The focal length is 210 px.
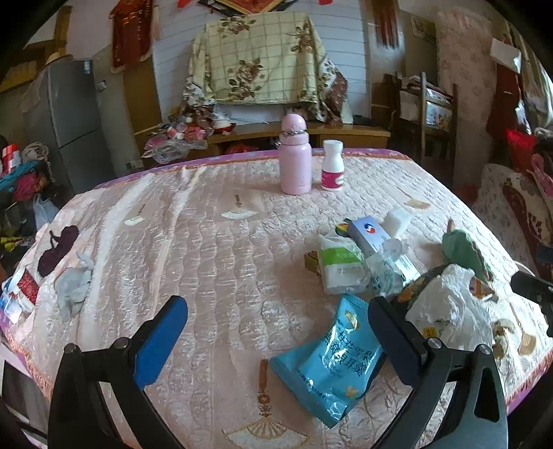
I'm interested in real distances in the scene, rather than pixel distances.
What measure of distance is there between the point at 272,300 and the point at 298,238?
121mm

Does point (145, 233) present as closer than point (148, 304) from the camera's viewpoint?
No

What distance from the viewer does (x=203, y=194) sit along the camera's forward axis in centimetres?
48.9

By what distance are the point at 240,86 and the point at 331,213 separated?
1402 millimetres

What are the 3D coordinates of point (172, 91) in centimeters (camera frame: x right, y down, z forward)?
(-84.0, -118.6, 127.6)

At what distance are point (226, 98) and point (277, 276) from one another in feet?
5.050

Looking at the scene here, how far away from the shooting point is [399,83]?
112.9 cm

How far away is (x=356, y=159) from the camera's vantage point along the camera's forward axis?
0.621 meters

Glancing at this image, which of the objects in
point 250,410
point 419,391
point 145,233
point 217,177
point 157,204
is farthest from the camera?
point 217,177

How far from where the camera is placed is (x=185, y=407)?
144 millimetres

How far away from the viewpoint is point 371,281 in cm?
21.3

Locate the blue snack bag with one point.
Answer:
(331, 363)

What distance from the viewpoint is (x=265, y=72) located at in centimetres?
116.9

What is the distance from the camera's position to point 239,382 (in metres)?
0.170

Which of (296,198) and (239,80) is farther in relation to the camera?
(239,80)

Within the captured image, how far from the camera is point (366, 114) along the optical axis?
4.749ft

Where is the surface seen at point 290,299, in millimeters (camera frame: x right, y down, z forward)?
(17, 75, 246)

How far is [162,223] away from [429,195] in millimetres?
627
